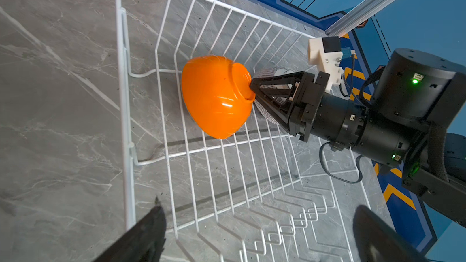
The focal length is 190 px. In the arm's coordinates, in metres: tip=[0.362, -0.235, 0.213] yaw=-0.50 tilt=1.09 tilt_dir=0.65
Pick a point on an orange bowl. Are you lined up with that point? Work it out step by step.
Orange bowl: at (219, 96)
Spot straight below the gripper: (155, 217)
Offset right in the image ≈ 0.024 m
Offset up in the image ≈ 0.125 m
Image right, in the arm's axes = (cos(yaw), sin(yaw)) = (cos(-0.50), sin(-0.50)) = (0.878, -0.479)
Image up, in the arm's axes = (-sin(yaw), cos(yaw)) = (0.479, 0.878)
Move = offset right × image right + offset up × image up = 0.024 × (0.878, -0.479) + 0.125 × (0.479, 0.878) = (0.081, 0.098) m
New position = tip + move = (0.362, -0.235) + (0.081, 0.098) = (0.443, -0.137) m
Distance to move = √(0.081² + 0.098²) = 0.127 m
Lined up (within 0.02 m)? 0.127 ≥ 0.02, so no
